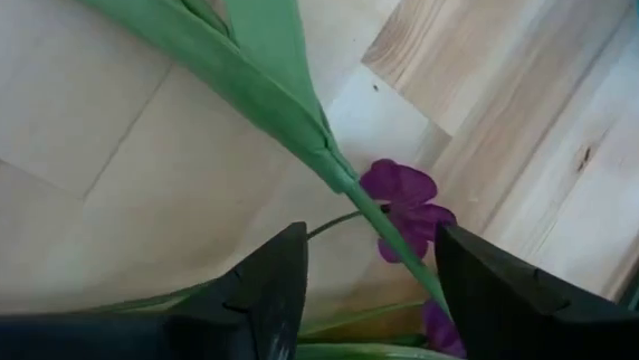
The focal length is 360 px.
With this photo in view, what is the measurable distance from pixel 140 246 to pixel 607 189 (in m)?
0.19

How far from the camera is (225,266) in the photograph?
0.12 meters

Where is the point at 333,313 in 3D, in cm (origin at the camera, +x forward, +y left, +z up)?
(13.2, -0.5, -4.9)

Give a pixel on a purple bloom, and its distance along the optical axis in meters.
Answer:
(406, 202), 0.127 meters

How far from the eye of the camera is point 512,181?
13.9cm

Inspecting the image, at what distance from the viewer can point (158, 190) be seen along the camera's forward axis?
0.363ft

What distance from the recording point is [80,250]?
10.9 centimetres

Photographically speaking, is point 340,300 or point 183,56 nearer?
point 183,56

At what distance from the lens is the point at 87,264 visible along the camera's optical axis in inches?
4.34

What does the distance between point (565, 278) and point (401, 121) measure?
10.9cm

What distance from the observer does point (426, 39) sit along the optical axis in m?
0.12

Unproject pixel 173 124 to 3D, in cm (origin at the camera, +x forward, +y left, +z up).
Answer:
(10.8, 4.3, 1.6)

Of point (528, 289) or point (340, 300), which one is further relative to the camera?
point (340, 300)

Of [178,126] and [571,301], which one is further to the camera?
[178,126]

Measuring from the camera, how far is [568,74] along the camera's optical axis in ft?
0.44

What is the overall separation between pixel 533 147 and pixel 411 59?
6.3 centimetres

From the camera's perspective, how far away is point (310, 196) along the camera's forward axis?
0.12m

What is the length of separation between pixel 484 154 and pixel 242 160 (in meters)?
0.09
